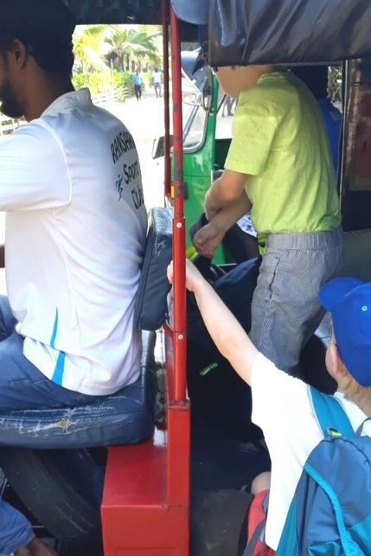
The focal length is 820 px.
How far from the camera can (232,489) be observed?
2030 mm

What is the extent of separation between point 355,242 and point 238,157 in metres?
0.97

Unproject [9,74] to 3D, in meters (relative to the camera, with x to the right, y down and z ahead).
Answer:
(-0.48, -0.55, 2.27)

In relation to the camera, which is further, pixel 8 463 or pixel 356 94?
pixel 356 94

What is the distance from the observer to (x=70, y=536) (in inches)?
92.4

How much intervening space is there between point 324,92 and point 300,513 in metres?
2.44

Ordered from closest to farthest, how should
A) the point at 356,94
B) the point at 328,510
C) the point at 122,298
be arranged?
the point at 328,510 → the point at 122,298 → the point at 356,94

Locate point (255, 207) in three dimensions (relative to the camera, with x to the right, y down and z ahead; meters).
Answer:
(0.21, -0.21, 2.49)

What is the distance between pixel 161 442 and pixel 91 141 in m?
0.83

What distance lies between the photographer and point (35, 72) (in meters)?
2.27

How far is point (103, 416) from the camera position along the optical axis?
7.10 feet

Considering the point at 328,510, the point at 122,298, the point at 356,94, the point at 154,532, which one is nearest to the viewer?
the point at 328,510

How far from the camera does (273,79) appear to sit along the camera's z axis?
2.49 metres

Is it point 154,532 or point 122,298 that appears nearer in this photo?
point 154,532

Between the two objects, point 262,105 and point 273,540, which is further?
point 262,105

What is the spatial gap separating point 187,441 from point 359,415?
0.39 meters

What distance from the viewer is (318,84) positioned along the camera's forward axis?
138 inches

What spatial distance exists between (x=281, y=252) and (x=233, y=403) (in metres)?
0.58

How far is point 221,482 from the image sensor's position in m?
2.24

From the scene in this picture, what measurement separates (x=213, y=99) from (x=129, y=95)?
35.7m

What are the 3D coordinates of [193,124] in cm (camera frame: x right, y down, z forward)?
(7, -129, 695)

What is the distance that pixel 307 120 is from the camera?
248 centimetres

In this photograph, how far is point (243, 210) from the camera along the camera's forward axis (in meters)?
2.58
